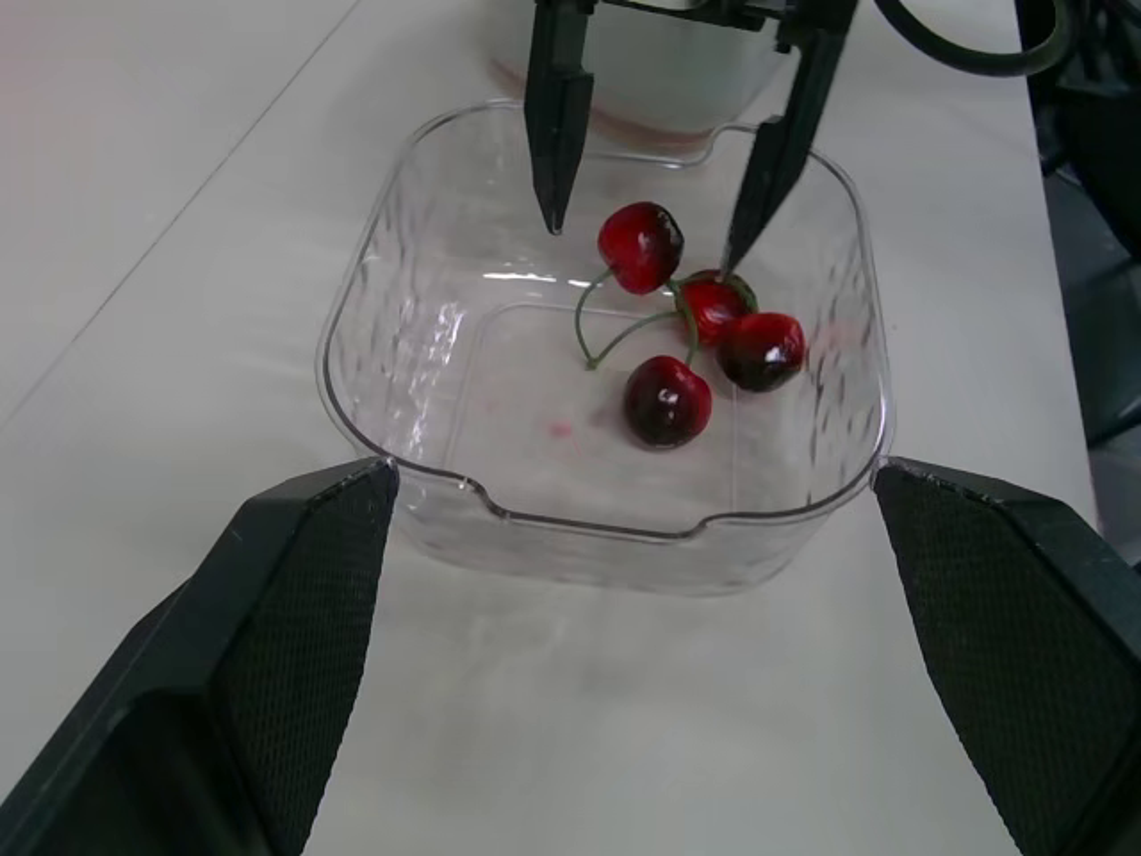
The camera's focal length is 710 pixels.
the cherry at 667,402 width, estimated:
3.1 centimetres
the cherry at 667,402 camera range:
23.8 centimetres
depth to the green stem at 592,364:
27.4 centimetres
